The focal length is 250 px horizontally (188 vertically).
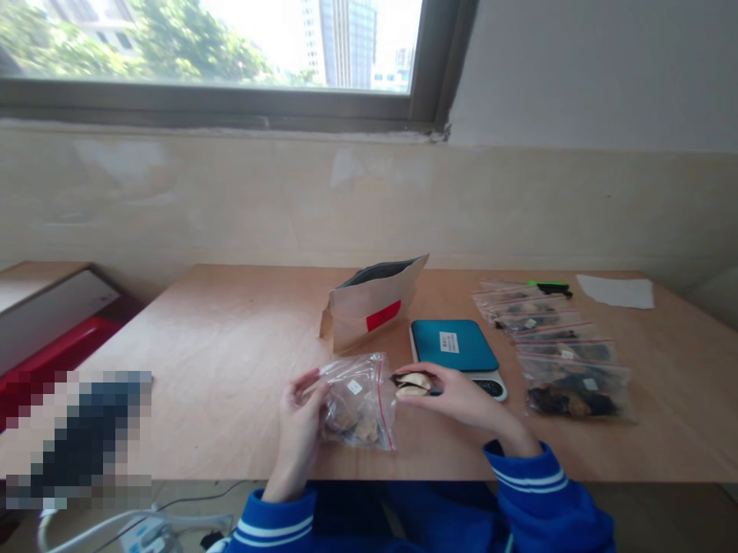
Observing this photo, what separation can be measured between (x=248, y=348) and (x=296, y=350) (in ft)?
0.280

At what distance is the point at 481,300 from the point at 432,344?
18.4 centimetres

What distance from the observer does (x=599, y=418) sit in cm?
33.0

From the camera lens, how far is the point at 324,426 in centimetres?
31.9

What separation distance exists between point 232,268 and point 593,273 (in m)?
0.958

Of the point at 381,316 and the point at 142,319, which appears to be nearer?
the point at 381,316

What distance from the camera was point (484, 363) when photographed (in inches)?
15.23

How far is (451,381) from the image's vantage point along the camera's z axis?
28.9cm

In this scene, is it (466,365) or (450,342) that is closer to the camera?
(466,365)

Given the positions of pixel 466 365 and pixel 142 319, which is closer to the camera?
pixel 466 365

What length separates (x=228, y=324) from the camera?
1.616 feet

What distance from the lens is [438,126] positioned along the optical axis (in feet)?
1.372

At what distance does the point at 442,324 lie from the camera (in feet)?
1.522

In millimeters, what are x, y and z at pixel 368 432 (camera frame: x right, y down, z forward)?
(-1, 270, 316)

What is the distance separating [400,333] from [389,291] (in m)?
0.198

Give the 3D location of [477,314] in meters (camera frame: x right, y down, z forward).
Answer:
(0.231, 0.109, 0.514)

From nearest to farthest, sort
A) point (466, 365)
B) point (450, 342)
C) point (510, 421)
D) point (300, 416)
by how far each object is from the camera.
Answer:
point (510, 421) < point (300, 416) < point (466, 365) < point (450, 342)

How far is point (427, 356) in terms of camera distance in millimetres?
400

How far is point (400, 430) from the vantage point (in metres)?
0.338

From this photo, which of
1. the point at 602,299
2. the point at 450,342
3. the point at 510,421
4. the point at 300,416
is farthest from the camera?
the point at 602,299

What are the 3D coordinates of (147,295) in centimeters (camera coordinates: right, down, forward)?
(-66.7, 7.9, 76.1)

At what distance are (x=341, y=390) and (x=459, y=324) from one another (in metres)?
0.258

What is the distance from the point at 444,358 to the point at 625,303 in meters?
0.508
